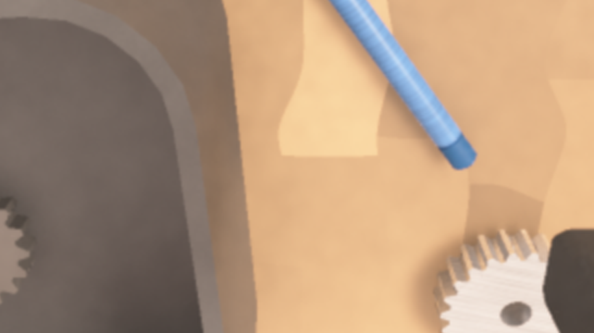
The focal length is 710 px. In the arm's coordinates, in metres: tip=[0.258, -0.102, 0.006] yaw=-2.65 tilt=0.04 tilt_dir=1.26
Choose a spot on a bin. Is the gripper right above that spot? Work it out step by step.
Bin: pixel (82, 150)
Where the gripper would land: (244, 54)
Gap right in the picture ≈ -0.046 m
Gap up in the picture ≈ -0.029 m
Picture right, in the arm's axes = (cos(yaw), sin(yaw)) = (cos(-2.65), sin(-2.65)) = (-0.882, -0.472)
Picture up, in the arm's axes = (-sin(yaw), cos(yaw)) = (0.472, -0.882)
Move = gap right × picture right + gap up × picture up = -0.046 × (-0.882, -0.472) + (-0.029) × (0.472, -0.882) = (0.027, 0.047) m
Goal = tip + move = (0.258, -0.102) + (0.027, 0.047) = (0.285, -0.055) m
Distance to move = √(0.027² + 0.047²) = 0.054 m
Lined up (within 0.02 m)? 0.054 ≥ 0.02, so no
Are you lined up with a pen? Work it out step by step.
Pen: pixel (365, 24)
Where the gripper would land: (244, 54)
Gap right in the picture ≈ 0.032 m
Gap up in the picture ≈ 0.011 m
Picture right, in the arm's axes = (cos(yaw), sin(yaw)) = (cos(-2.65), sin(-2.65)) = (-0.882, -0.472)
Picture up, in the arm's axes = (-sin(yaw), cos(yaw)) = (0.472, -0.882)
Move = gap right × picture right + gap up × picture up = 0.032 × (-0.882, -0.472) + 0.011 × (0.472, -0.882) = (-0.023, -0.025) m
Goal = tip + move = (0.258, -0.102) + (-0.023, -0.025) = (0.235, -0.127) m
Distance to move = √((-0.023)² + (-0.025)²) = 0.034 m
Lined up (within 0.02 m)? 0.034 ≥ 0.02, so no
